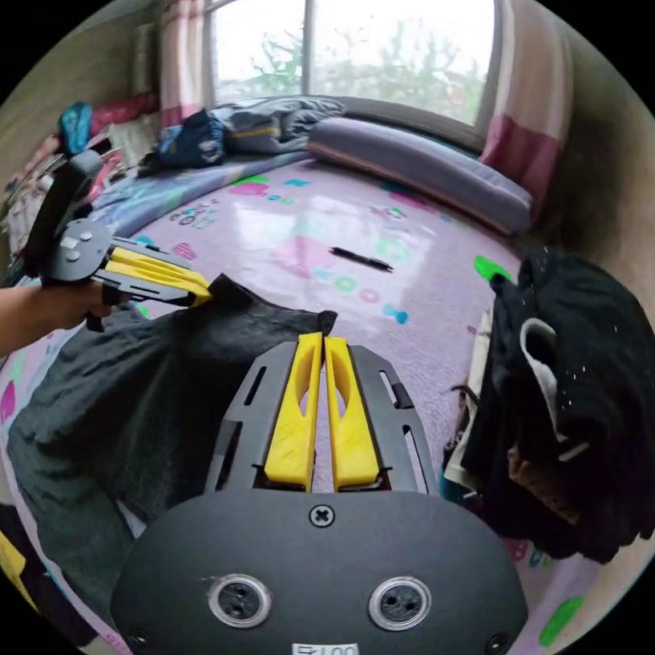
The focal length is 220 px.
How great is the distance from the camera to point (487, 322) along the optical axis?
0.356 metres

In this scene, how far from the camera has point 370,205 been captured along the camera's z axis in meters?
0.753

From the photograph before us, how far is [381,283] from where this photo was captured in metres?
0.505

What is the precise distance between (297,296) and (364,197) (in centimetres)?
59.1

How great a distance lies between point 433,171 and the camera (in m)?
0.808

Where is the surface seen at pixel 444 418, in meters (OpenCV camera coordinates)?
(0.201, 0.151, 0.335)

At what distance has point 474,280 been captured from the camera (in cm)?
57.0

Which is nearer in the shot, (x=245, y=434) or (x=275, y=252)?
(x=245, y=434)

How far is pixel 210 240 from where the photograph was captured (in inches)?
21.81

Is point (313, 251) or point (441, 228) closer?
point (313, 251)

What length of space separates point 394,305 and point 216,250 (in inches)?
18.22

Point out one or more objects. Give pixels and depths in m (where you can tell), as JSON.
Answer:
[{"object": "pink mat", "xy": [412, 285], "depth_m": 0.515}, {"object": "gray t-shirt", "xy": [131, 397]}]

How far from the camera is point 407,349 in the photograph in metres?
0.407

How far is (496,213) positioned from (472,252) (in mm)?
394

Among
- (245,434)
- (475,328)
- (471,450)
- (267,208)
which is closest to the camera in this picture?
(245,434)

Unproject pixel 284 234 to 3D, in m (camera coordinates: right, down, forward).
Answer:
(-0.118, -0.257, 0.588)

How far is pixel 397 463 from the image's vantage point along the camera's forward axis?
59 millimetres

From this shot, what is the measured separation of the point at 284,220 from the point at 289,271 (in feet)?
0.786
